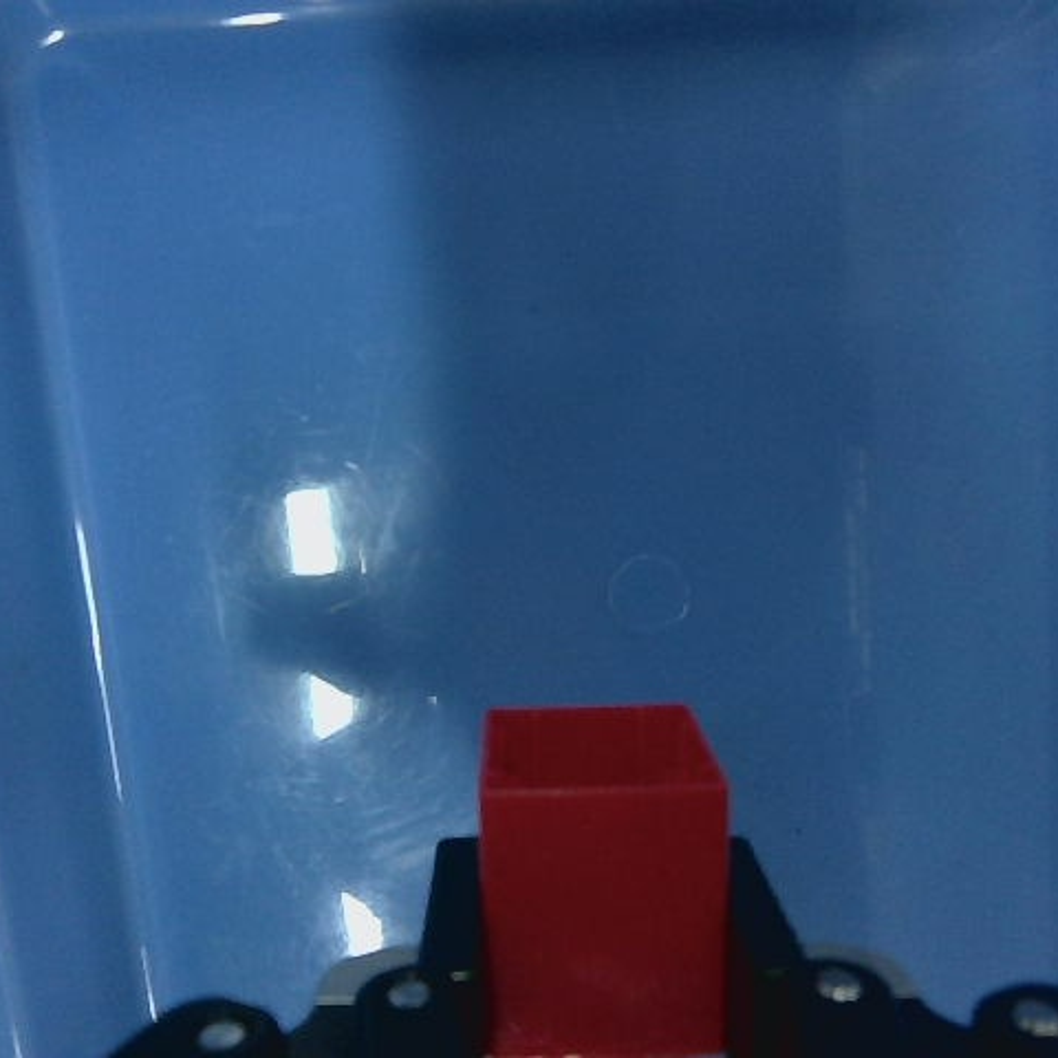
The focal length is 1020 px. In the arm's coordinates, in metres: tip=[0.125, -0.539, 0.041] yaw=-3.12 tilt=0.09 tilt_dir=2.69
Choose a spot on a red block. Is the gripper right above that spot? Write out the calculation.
Red block: pixel (600, 873)
Where the gripper would land: (591, 898)
Gap right in the image ≈ -0.003 m
Gap up in the image ≈ 0.017 m
Image right, in the arm's axes = (cos(yaw), sin(yaw)) = (cos(-3.12), sin(-3.12)) = (-1.000, -0.022)
Image up, in the arm's axes = (-sin(yaw), cos(yaw)) = (0.022, -1.000)
Move = gap right · image right + gap up · image up = -0.003 · (-1.000, -0.022) + 0.017 · (0.022, -1.000) = (0.003, -0.017) m
Target = tip + move = (0.125, -0.539) + (0.003, -0.017) = (0.128, -0.556) m
Distance to move = √(0.003² + (-0.017)²) = 0.017 m
Lined up (within 0.02 m)? 0.017 < 0.02, so yes
